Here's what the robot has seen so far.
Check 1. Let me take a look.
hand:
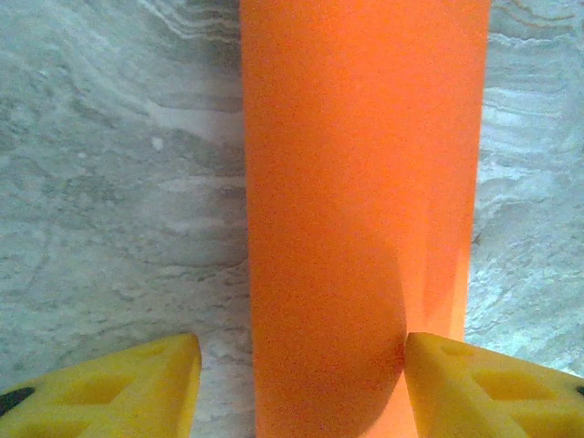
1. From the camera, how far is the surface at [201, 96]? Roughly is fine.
8 cm.
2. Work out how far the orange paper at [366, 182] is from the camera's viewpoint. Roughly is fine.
9 cm.
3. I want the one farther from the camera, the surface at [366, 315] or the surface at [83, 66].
The surface at [366, 315].
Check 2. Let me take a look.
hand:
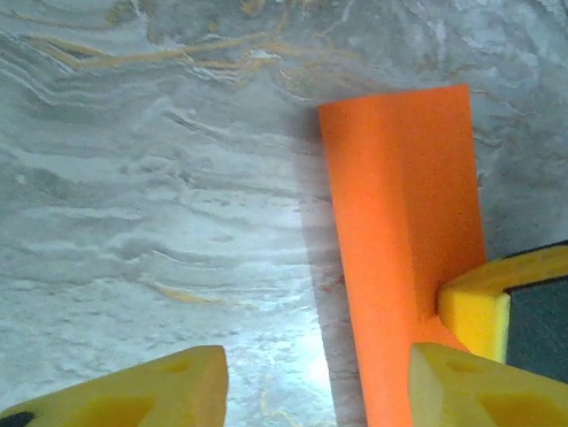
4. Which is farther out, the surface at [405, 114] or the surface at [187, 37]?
The surface at [405, 114].
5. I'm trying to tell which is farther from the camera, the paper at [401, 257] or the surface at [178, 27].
The paper at [401, 257].
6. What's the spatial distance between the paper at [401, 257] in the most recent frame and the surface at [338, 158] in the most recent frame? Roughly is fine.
5 cm.
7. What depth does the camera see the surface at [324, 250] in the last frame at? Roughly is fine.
18 cm.
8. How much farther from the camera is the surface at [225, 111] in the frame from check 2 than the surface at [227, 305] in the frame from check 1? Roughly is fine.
6 cm.
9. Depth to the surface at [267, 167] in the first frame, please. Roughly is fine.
9 cm.
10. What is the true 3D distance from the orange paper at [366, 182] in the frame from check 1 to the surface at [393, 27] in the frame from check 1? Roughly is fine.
4 cm.
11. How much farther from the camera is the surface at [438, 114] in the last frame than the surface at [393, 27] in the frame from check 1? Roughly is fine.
10 cm.
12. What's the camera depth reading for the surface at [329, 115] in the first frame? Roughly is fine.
8 cm.
